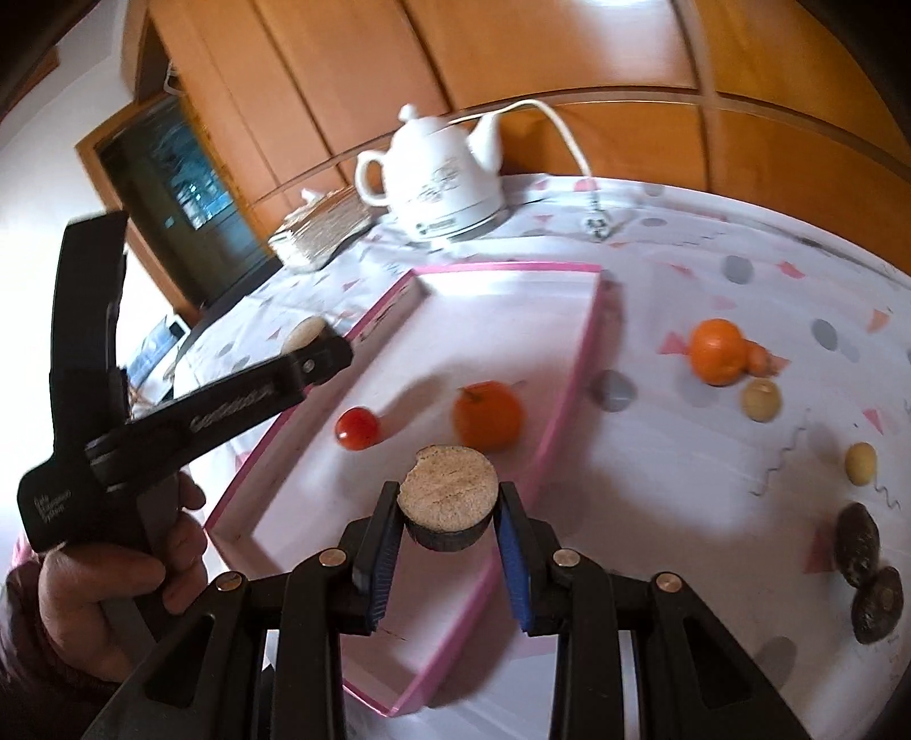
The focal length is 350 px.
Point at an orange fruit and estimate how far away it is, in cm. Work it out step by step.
Position in the image: (488, 414)
Opposite edges: (453, 425), (522, 408)
Size in pixels = sqrt((522 - 453)^2 + (425 - 408)^2) = 71 px
Physical size ≈ 3.6 cm
Depth = focal length * physical size / size in pixels = 350 * 3.6 / 71 = 17.7 cm
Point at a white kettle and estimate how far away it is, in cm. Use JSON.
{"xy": [441, 173], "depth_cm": 34.8}
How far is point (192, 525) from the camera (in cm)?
11.0
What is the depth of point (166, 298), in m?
1.80
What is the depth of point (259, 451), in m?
0.23
